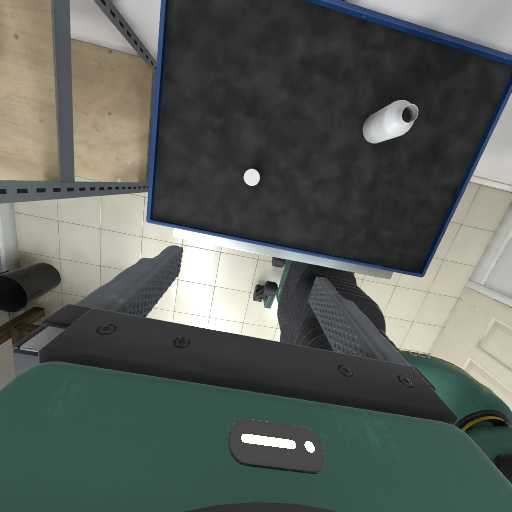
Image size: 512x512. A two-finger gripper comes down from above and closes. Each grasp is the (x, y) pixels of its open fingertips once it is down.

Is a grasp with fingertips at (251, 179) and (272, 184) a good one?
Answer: No

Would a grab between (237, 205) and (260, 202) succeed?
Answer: No

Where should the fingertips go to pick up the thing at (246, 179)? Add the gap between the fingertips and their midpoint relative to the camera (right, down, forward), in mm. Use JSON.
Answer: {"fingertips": [[240, 170], [262, 184]], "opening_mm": 54, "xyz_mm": [-9, -168, 476]}

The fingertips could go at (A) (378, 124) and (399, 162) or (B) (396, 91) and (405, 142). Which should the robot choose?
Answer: B

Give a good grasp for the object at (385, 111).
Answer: [[390, 96], [399, 143]]

